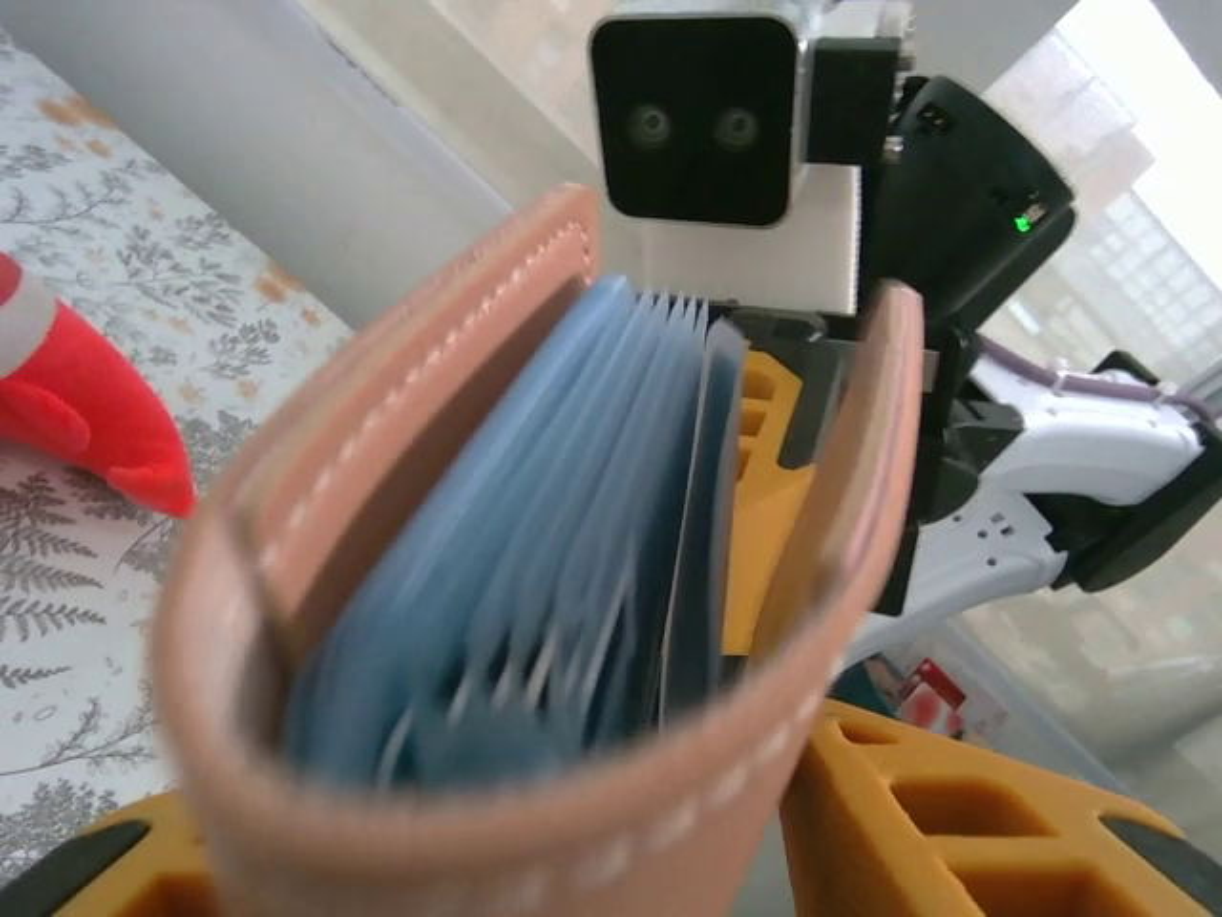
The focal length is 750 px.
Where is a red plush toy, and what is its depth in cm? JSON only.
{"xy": [79, 402], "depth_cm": 35.2}
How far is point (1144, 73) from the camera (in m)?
0.65
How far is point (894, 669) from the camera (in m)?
0.87
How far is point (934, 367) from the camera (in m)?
0.17
